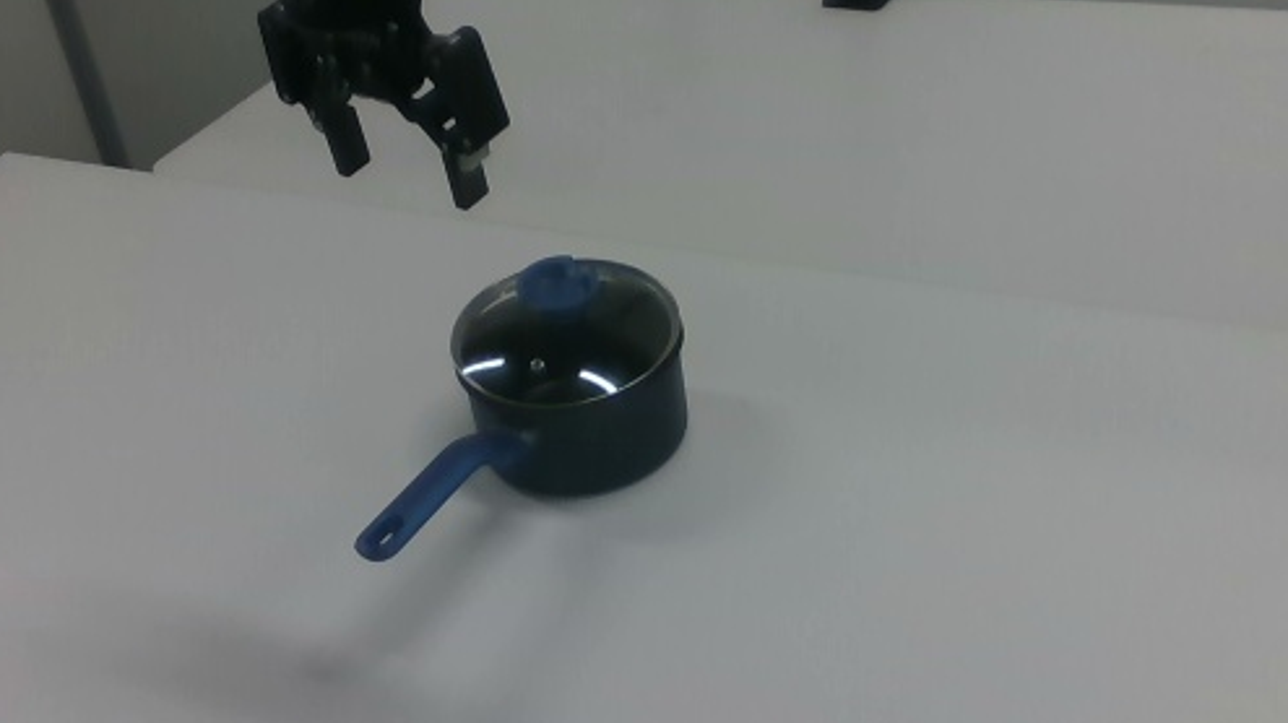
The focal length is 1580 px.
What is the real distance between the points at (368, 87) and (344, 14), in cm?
6.3
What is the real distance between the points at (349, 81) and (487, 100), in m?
0.084
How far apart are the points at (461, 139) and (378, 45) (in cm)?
6.5
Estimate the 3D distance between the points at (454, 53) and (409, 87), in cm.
4.6
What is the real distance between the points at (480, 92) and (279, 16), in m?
0.134
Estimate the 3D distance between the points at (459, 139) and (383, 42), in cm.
6.3
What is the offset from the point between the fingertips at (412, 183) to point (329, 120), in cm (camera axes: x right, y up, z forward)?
-4.7, 3.5, -0.1
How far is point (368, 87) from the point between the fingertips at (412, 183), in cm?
7.0
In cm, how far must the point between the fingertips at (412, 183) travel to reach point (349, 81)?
7.2
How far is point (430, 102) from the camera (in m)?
0.833
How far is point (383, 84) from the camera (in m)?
0.829
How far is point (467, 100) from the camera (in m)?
0.810
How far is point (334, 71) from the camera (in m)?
0.844
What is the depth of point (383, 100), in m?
0.848
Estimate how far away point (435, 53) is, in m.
0.796
